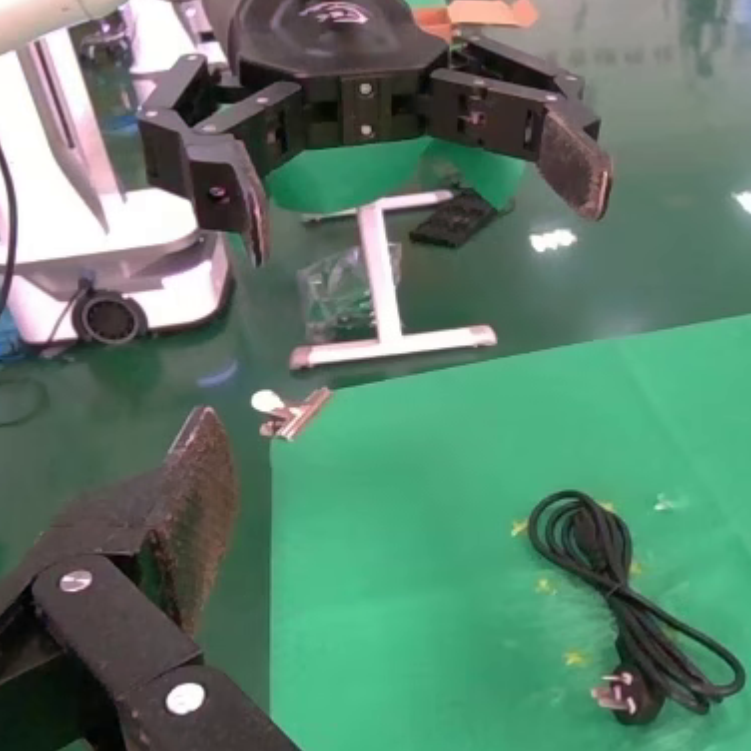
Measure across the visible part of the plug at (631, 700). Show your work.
True size ≈ 3.5 cm
Opposite edges: (606, 675), (651, 720)
Apparent size = √((651 - 606)² + (720 - 675)²) = 64 px
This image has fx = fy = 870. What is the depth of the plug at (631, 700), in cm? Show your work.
Depth = focal length × true size / apparent size = 870 × 3.5 / 64 = 47.6 cm
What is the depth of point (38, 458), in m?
2.069
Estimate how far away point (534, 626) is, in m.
0.574
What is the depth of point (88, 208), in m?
2.286
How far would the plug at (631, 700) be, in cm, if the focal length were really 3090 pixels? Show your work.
Depth = focal length × true size / apparent size = 3090 × 3.5 / 64 = 169.0 cm
